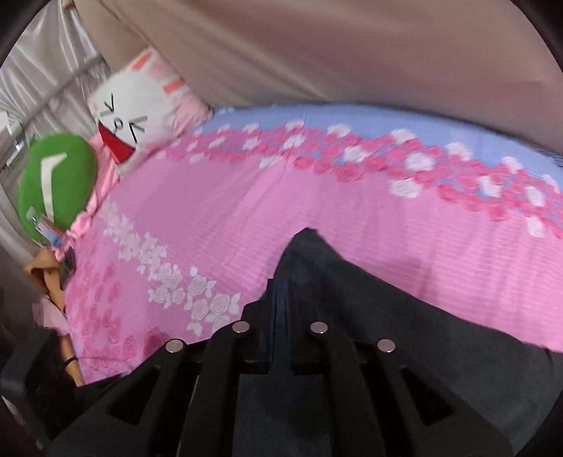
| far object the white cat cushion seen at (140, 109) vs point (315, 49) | white cat cushion seen at (140, 109) |
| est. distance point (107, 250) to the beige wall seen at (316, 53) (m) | 0.603 |
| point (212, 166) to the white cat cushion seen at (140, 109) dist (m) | 0.396 |
